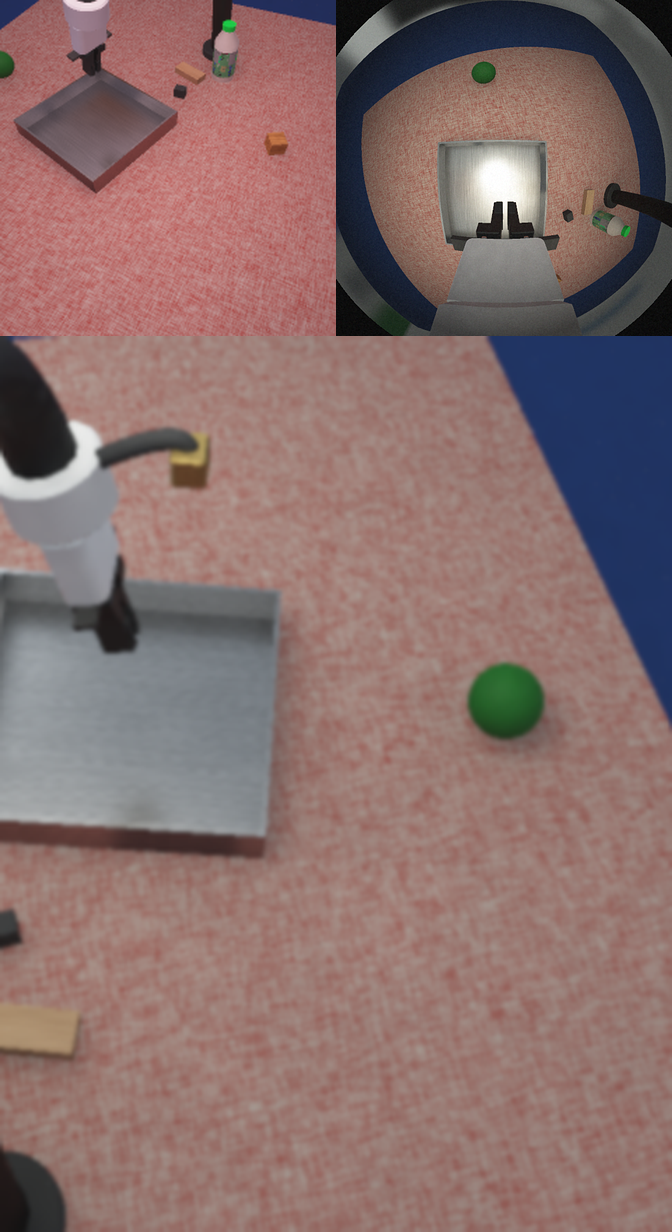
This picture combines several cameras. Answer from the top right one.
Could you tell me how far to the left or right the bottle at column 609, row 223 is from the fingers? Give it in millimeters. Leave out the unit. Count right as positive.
286

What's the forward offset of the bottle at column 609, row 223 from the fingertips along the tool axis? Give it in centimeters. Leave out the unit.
5.2

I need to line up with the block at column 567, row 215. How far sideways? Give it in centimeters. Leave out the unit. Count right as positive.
16.8

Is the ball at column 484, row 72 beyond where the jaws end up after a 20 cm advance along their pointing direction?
No.

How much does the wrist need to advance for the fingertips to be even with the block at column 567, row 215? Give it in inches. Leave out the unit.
4.3

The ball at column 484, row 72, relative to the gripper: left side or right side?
left

